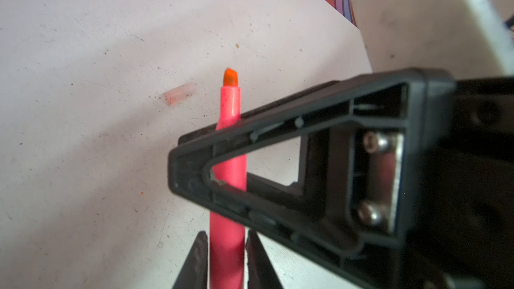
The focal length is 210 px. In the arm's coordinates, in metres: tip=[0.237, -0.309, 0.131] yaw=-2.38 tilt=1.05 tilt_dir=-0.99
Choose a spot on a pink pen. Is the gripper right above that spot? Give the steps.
Pink pen: pixel (228, 232)
Going straight down, the gripper lands at: (225, 245)
Offset right in the image ≈ -0.002 m
Offset up in the image ≈ 0.003 m
Image right, in the arm's axes = (cos(yaw), sin(yaw)) = (cos(-2.38), sin(-2.38)) = (-0.724, -0.690)
Image up, in the arm's axes = (-sin(yaw), cos(yaw)) = (0.690, -0.724)
Move = offset right × image right + offset up × image up = -0.002 × (-0.724, -0.690) + 0.003 × (0.690, -0.724) = (0.004, -0.001) m
New position = tip + move = (0.237, -0.309) + (0.004, -0.001) = (0.241, -0.310) m
Distance to move = √(0.004² + (-0.001)²) = 0.004 m
Lined up (within 0.02 m)? 0.004 < 0.02, so yes
